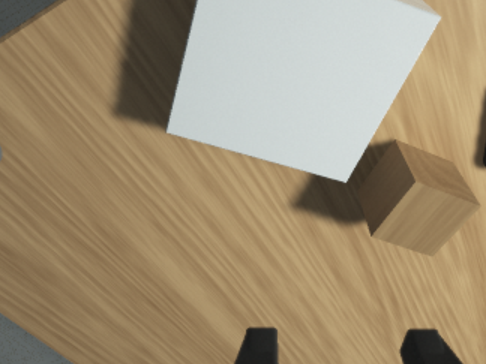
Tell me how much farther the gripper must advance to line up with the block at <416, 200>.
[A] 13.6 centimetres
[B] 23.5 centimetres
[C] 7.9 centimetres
A
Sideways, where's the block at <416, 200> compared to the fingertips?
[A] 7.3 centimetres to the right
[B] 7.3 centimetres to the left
A
